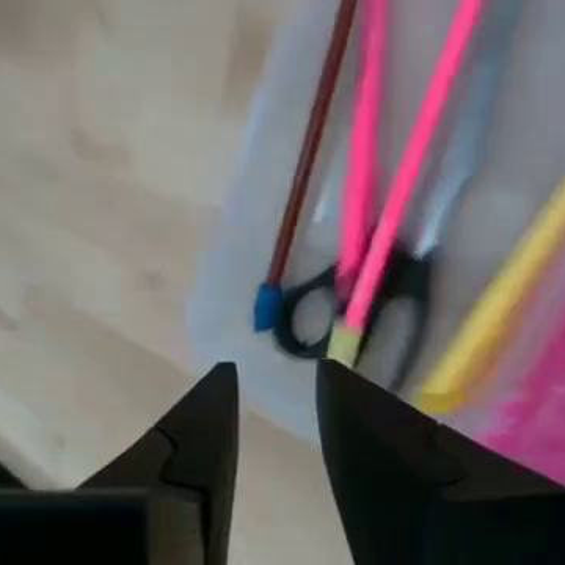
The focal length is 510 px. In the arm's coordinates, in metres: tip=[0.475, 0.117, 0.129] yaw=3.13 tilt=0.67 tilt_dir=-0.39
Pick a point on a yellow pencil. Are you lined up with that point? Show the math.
Yellow pencil: at (535, 258)
Where the gripper would land if lowered vertically: (420, 308)
Offset right in the picture ~ 0.037 m
Offset up in the picture ~ 0.020 m
Picture right, in the arm's axes = (cos(yaw), sin(yaw)) = (cos(3.13), sin(3.13)) = (-1.000, 0.012)
Picture up, in the arm's axes = (-sin(yaw), cos(yaw)) = (-0.012, -1.000)
Move = offset right * picture right + offset up * picture up = 0.037 * (-1.000, 0.012) + 0.020 * (-0.012, -1.000) = (-0.037, -0.020) m
Goal = tip + move = (0.475, 0.117) + (-0.037, -0.020) = (0.438, 0.097) m
Distance to move = sqrt((-0.037)**2 + (-0.020)**2) = 0.042 m
Lined up (within 0.02 m)? 0.042 >= 0.02, so no
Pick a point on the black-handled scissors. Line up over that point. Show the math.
Black-handled scissors: at (405, 280)
Where the gripper would land if lowered vertically: (420, 308)
Offset right in the picture ~ -0.006 m
Offset up in the picture ~ 0.011 m
Picture right, in the arm's axes = (cos(yaw), sin(yaw)) = (cos(3.13), sin(3.13)) = (-1.000, 0.012)
Picture up, in the arm's axes = (-sin(yaw), cos(yaw)) = (-0.012, -1.000)
Move = offset right * picture right + offset up * picture up = -0.006 * (-1.000, 0.012) + 0.011 * (-0.012, -1.000) = (0.006, -0.011) m
Goal = tip + move = (0.475, 0.117) + (0.006, -0.011) = (0.481, 0.106) m
Distance to move = sqrt(0.006**2 + (-0.011)**2) = 0.013 m
Lined up before moving (within 0.02 m)? 0.013 < 0.02, so yes
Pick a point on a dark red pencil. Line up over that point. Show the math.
Dark red pencil: at (306, 159)
Where the gripper would land if lowered vertically: (420, 308)
Offset right in the picture ~ -0.052 m
Offset up in the picture ~ 0.061 m
Picture right, in the arm's axes = (cos(yaw), sin(yaw)) = (cos(3.13), sin(3.13)) = (-1.000, 0.012)
Picture up, in the arm's axes = (-sin(yaw), cos(yaw)) = (-0.012, -1.000)
Move = offset right * picture right + offset up * picture up = -0.052 * (-1.000, 0.012) + 0.061 * (-0.012, -1.000) = (0.051, -0.062) m
Goal = tip + move = (0.475, 0.117) + (0.051, -0.062) = (0.526, 0.055) m
Distance to move = sqrt(0.051**2 + (-0.062)**2) = 0.080 m
Lined up before moving (within 0.02 m)? 0.080 >= 0.02, so no
